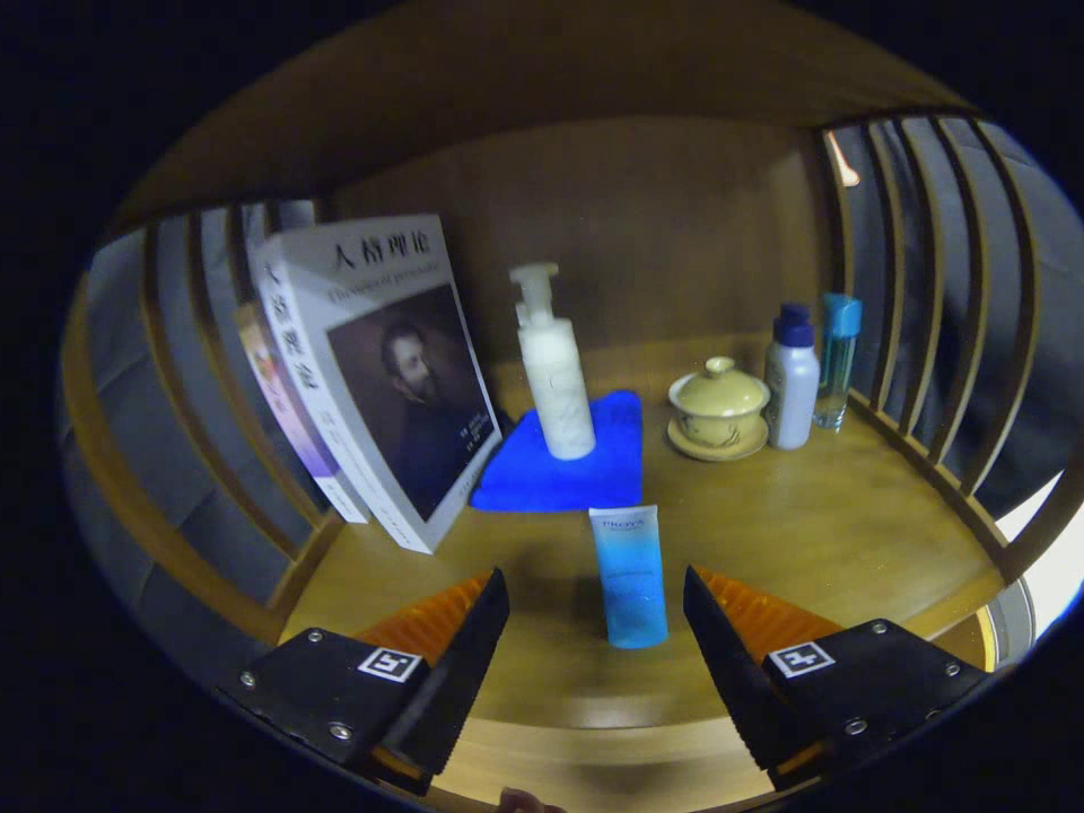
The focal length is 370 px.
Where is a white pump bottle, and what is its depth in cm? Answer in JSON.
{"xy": [554, 367], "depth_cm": 26.5}
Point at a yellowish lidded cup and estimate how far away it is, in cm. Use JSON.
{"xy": [718, 404], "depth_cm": 26.5}
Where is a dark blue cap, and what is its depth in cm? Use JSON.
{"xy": [793, 328], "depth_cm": 23.8}
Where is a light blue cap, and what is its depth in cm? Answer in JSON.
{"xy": [842, 316], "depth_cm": 24.2}
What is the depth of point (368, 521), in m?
0.285
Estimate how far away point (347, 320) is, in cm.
17.5
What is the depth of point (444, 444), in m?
0.275
